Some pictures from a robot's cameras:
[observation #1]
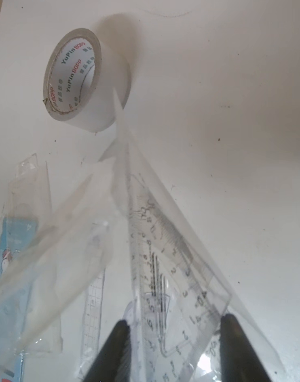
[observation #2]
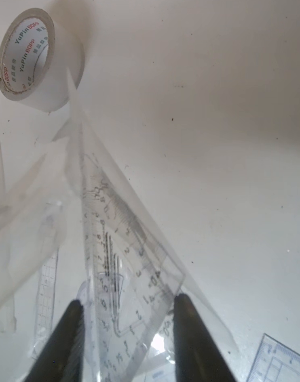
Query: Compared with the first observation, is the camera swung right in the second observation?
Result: yes
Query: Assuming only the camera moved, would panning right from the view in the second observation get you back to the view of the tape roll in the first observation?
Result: no
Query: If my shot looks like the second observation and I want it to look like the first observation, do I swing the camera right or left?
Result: left
